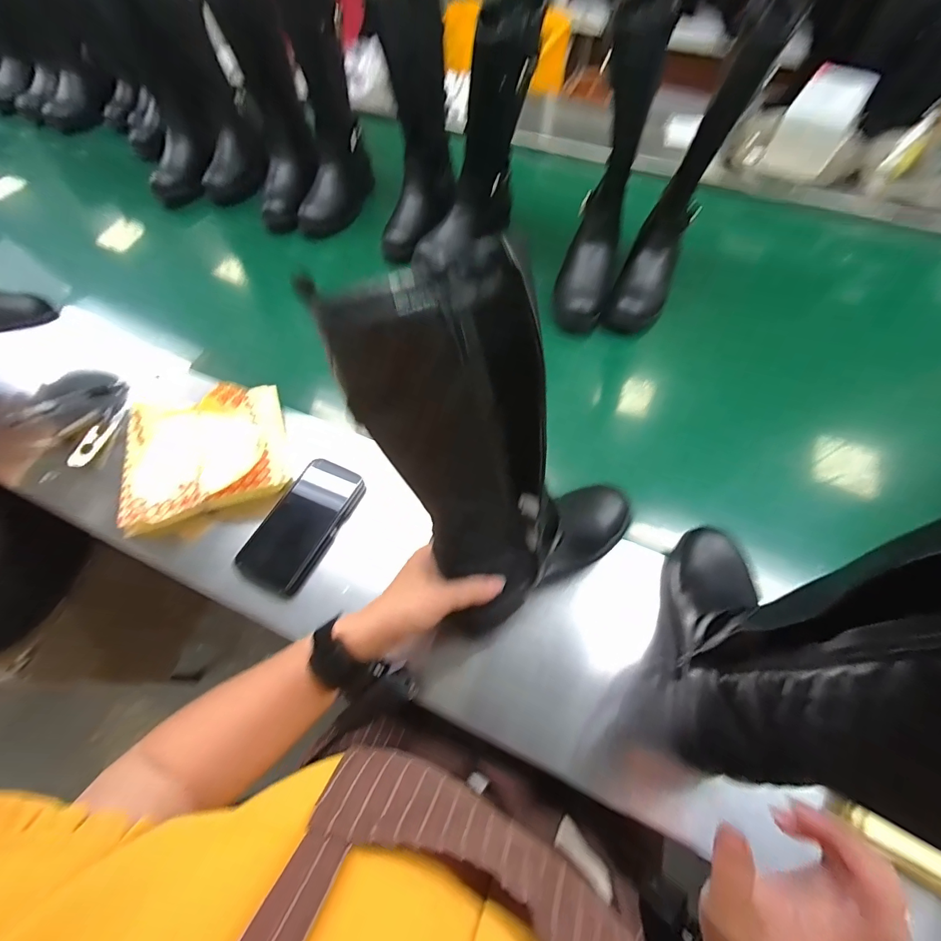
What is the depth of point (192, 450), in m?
0.498
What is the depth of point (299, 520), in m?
0.488
